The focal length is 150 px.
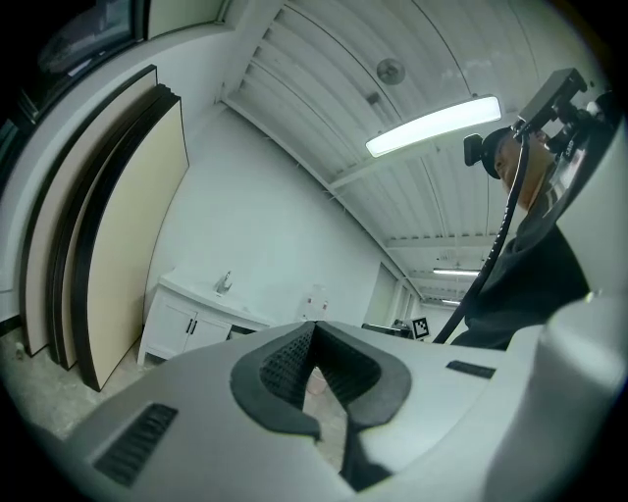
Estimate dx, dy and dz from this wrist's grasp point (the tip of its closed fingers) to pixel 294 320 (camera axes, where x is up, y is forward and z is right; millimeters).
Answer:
(-945, 1887, -286)

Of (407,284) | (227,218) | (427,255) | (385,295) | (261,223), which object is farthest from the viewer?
(407,284)

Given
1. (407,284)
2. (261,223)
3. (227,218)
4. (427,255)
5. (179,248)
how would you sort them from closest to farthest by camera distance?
(179,248) < (227,218) < (261,223) < (427,255) < (407,284)

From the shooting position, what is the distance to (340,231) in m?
2.592

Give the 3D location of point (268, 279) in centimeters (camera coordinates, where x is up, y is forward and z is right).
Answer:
(-37.2, 178.9, -57.1)

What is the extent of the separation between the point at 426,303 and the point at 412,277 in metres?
1.641

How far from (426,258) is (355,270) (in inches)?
80.18

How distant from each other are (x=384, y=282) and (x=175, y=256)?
4277mm

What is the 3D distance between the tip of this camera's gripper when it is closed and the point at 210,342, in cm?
140.2

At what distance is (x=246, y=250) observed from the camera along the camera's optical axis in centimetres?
164.4

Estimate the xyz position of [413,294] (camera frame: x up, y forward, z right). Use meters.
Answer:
(-1.518, 4.419, 3.360)

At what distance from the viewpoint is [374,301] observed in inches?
135.90

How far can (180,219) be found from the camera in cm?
120.1

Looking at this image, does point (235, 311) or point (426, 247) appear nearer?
point (235, 311)

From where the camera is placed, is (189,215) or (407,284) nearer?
(189,215)

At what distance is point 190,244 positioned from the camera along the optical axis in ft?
4.182

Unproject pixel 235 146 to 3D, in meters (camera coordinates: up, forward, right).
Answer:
(1.303, 1.529, -0.984)

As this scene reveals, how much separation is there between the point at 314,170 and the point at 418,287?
502.6 cm

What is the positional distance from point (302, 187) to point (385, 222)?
1.732 metres

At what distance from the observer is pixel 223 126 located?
1.399 meters

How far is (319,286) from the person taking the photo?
1846 mm

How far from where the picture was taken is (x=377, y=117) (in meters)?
1.186

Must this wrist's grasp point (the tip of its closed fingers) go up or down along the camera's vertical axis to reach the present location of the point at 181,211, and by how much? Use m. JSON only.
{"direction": "up", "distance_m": 0.450}

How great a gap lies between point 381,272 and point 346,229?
1.776 m

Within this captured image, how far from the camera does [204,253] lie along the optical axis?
136.0 centimetres

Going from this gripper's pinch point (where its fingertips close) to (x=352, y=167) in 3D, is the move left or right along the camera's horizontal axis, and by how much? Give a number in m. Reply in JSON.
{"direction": "right", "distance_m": 0.527}

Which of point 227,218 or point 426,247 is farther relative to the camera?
point 426,247
